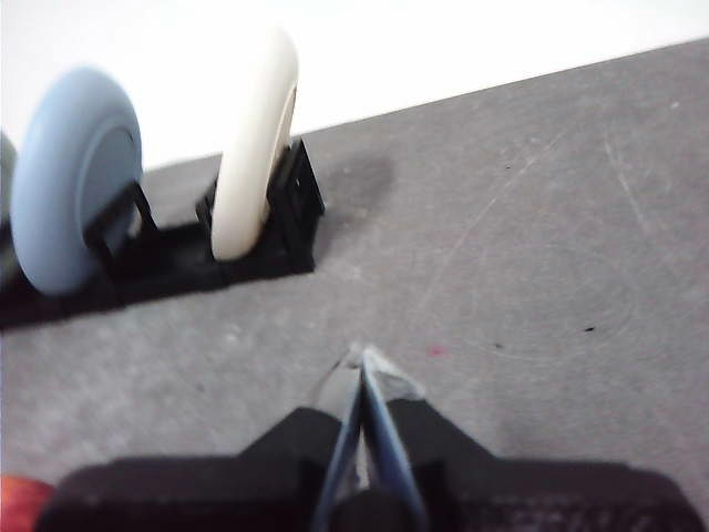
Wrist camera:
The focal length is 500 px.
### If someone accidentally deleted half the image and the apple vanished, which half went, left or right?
left

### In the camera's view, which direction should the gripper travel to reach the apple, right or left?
left

